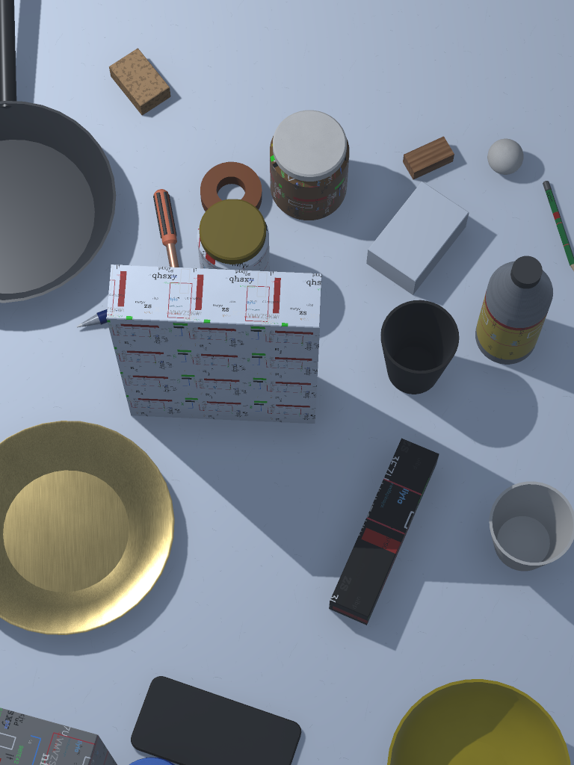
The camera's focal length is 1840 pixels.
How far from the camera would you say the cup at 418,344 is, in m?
1.97 meters
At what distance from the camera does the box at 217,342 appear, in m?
1.73 meters
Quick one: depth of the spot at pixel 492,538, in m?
1.83 meters
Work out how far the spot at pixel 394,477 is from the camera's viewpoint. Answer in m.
1.89 meters
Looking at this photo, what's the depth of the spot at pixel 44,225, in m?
2.02 meters
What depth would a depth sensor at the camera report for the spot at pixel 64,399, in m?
1.96 meters
